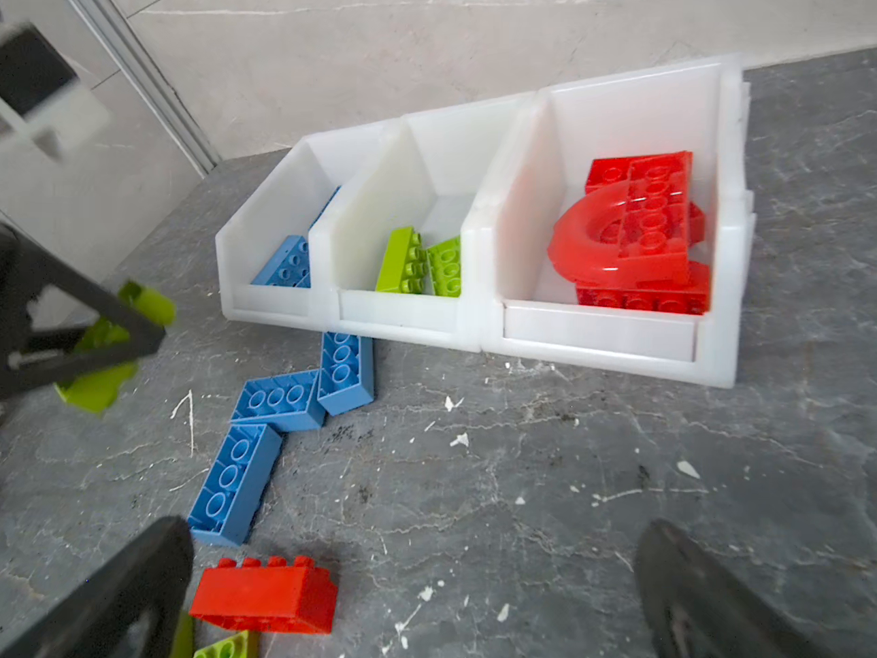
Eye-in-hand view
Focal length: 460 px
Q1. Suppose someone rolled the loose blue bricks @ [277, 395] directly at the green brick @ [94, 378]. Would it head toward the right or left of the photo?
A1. left

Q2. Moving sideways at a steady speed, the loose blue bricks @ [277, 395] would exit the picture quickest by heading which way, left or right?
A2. left

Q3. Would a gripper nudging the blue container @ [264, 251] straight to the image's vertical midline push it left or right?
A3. right

